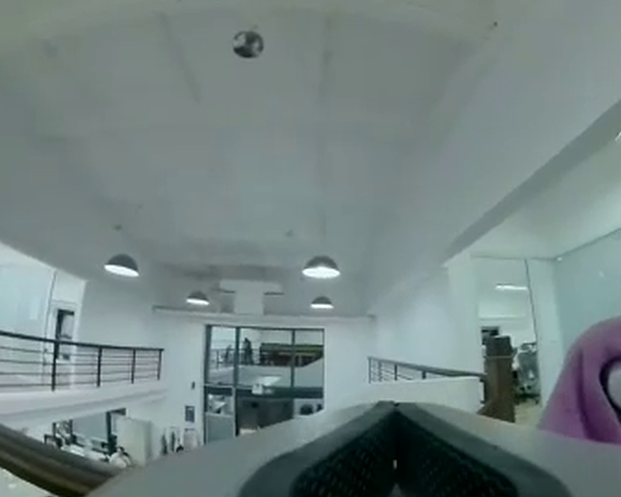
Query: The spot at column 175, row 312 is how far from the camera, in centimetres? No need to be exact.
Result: 760 centimetres, roughly.
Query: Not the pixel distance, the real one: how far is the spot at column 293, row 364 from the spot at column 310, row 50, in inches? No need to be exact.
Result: approx 290 inches
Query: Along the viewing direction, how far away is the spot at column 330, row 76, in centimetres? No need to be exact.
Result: Looks like 254 centimetres.
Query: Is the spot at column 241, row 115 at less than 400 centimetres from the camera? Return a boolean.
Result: True
